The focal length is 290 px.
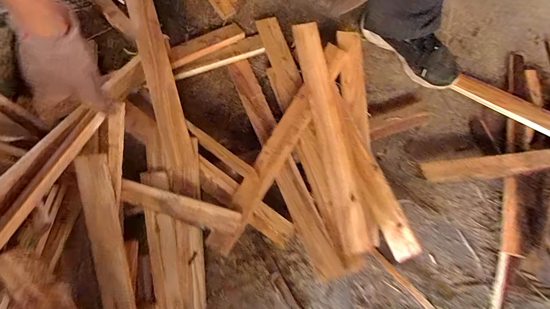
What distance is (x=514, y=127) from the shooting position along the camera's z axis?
0.681m

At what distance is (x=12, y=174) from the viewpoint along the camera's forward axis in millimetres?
460

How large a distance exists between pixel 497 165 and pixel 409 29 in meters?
0.363

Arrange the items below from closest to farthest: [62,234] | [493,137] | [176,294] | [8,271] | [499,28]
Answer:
[8,271], [62,234], [176,294], [493,137], [499,28]

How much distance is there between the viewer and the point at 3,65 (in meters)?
0.688

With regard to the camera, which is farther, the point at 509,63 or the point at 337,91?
the point at 509,63

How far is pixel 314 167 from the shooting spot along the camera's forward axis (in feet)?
1.986

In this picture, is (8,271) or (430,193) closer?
(8,271)

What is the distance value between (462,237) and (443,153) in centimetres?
18.7

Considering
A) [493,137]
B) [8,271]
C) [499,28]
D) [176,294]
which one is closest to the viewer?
[8,271]

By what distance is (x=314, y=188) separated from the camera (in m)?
0.600

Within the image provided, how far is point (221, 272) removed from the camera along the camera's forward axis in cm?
63.3

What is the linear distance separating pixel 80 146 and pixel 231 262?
371mm

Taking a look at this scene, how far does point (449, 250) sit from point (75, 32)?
754 mm

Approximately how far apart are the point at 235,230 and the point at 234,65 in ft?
1.326

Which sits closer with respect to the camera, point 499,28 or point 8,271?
point 8,271

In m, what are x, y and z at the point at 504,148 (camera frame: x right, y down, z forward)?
(0.509, -0.013, 0.641)

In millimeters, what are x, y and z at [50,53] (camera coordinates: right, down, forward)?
(-264, -118, 340)

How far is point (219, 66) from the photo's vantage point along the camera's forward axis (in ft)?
2.380

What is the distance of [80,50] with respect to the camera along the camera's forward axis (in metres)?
0.355

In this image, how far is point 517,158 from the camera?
0.632 meters

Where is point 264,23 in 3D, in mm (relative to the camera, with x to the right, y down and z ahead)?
(-25, -323, 711)

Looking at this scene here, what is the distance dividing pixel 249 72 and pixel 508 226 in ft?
2.147
